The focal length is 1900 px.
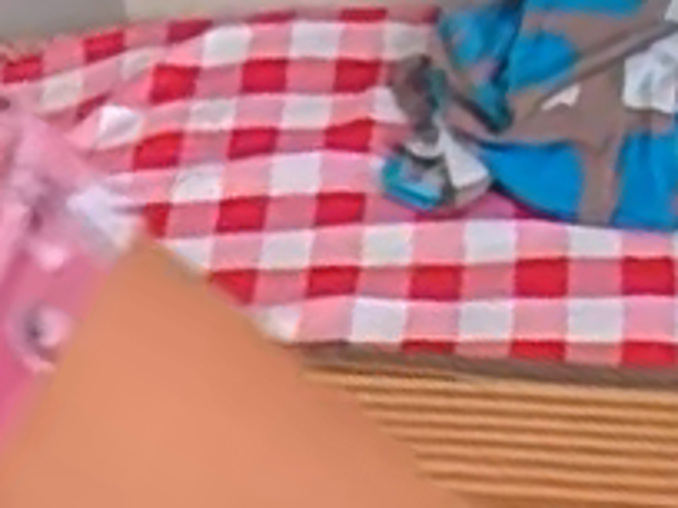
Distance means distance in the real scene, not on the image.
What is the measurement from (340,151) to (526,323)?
0.160 m

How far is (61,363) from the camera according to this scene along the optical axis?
0.334 m

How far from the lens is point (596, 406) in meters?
0.813

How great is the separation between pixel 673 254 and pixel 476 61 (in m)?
0.146

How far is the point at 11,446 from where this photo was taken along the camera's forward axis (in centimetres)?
33.5

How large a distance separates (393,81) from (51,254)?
645 millimetres

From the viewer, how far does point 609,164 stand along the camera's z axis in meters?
0.890

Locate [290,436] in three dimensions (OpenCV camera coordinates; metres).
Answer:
(-0.009, 0.033, 0.344)

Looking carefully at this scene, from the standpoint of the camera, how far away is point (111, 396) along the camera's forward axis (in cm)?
33.7

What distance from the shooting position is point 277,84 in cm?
98.9

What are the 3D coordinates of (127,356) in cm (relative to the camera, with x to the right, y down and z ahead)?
(-3.7, 1.8, 34.0)

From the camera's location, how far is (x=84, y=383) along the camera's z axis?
1.102 feet

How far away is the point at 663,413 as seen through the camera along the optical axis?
2.627 feet

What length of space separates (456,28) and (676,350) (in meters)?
0.221

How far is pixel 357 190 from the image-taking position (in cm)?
92.7

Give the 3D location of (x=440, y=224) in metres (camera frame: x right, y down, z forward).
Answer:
(0.047, -0.014, 0.889)
